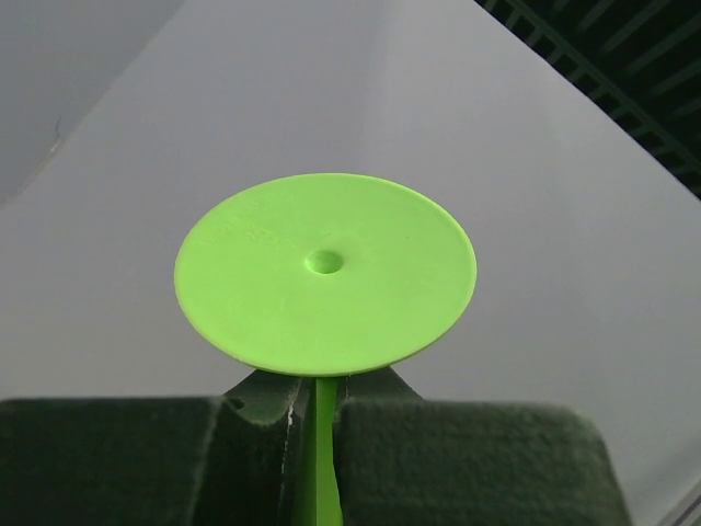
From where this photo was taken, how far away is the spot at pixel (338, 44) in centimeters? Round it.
60cm
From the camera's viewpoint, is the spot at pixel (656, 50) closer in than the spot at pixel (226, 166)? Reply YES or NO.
NO
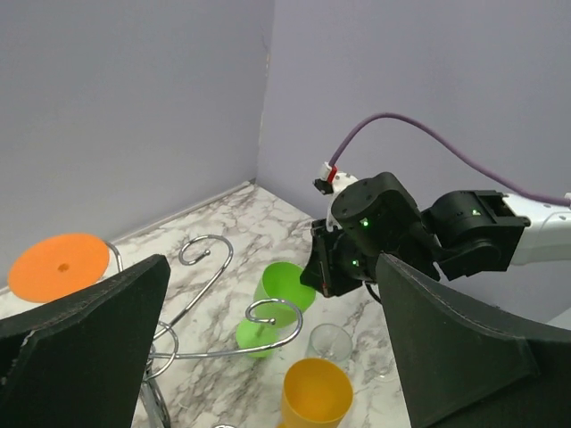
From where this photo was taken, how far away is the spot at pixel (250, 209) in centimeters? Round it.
99cm
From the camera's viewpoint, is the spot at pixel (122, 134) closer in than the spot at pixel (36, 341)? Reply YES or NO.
NO
